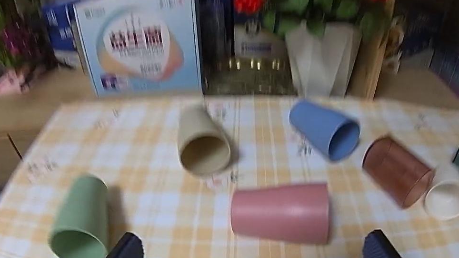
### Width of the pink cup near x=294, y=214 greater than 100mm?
No

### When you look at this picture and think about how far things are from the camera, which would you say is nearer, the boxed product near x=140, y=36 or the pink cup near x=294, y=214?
The pink cup

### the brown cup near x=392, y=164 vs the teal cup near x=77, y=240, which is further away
The brown cup

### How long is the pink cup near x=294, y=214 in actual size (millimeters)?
Approximately 106mm

